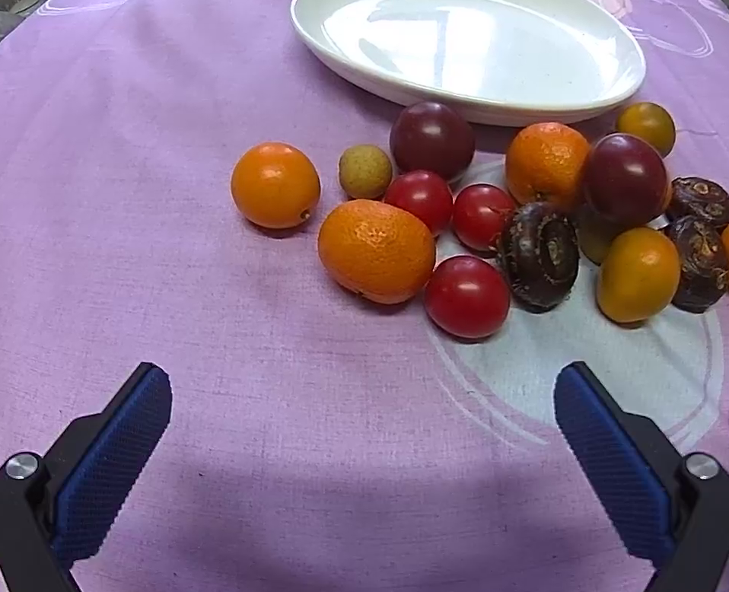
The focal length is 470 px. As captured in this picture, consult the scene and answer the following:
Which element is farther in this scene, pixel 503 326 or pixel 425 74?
pixel 425 74

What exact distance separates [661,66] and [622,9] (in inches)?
4.40

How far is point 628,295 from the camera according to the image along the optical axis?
6.59 inches

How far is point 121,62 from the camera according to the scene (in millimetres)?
277

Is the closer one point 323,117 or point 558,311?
point 558,311

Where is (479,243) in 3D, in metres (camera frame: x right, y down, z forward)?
(0.049, -0.022, 0.192)

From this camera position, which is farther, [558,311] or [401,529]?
[558,311]

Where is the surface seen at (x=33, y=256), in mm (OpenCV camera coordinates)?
(-165, -15, 191)

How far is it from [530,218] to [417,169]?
0.196 ft

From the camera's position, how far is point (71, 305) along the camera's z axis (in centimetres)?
17.9

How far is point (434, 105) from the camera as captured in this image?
0.204m

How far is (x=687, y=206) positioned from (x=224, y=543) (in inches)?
10.26

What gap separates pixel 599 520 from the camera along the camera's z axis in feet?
0.457

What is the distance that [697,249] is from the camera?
178 millimetres

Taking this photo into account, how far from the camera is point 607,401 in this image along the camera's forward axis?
92 mm

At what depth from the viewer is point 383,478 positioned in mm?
151

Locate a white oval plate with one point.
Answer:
[596, 102]

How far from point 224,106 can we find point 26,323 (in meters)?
0.166
